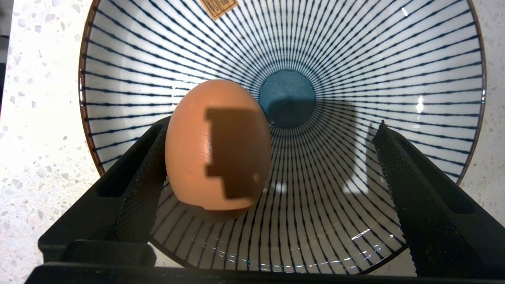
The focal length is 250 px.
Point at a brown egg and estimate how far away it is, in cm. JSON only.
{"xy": [217, 146], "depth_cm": 8.6}
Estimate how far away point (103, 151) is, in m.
0.105
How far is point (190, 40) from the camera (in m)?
0.121
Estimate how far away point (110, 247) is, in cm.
6.2
